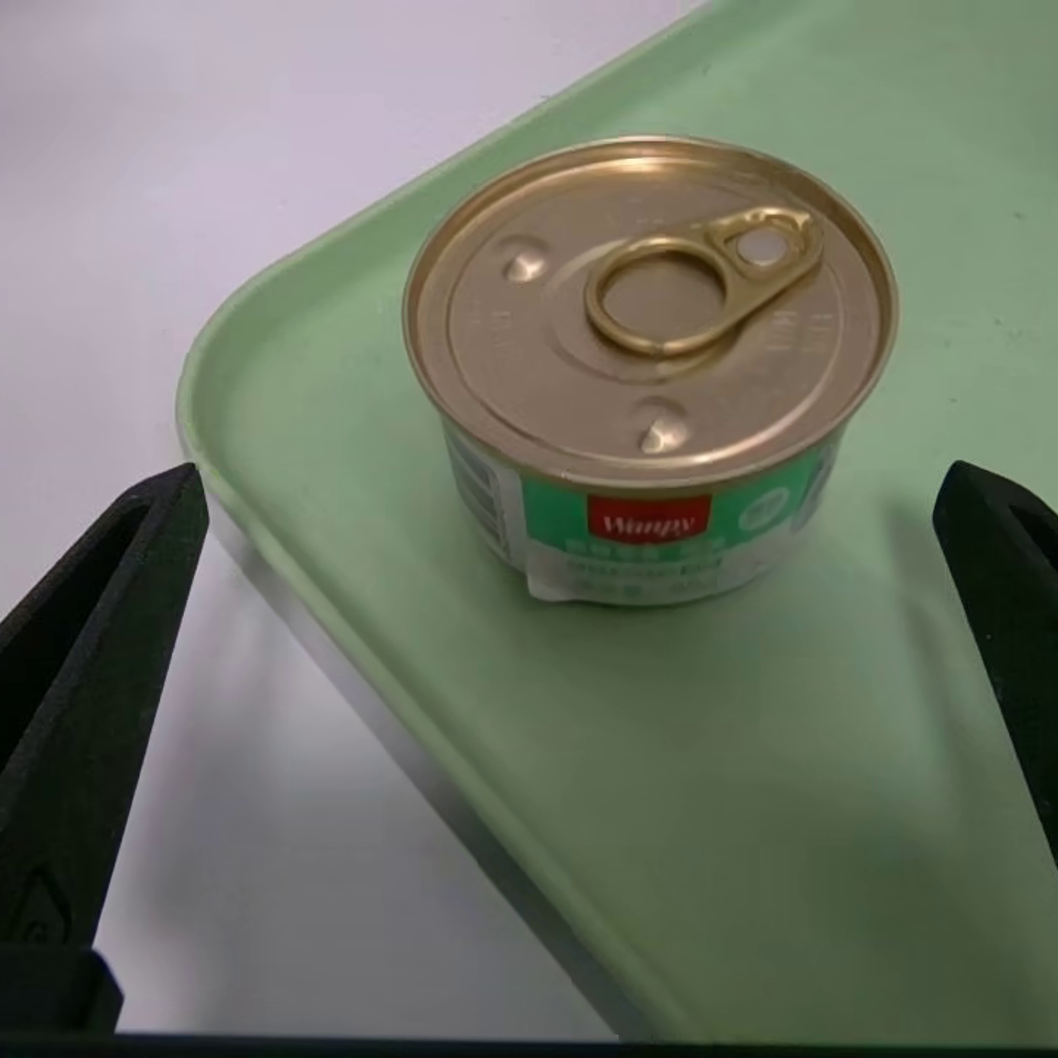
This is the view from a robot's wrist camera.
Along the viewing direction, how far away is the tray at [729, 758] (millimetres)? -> It's 130mm away.
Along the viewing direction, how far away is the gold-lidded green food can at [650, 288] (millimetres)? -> It's 133mm away.
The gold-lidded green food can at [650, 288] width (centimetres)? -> Looks like 6.3cm.
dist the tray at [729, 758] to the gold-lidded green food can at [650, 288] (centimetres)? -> 6.6cm or so.
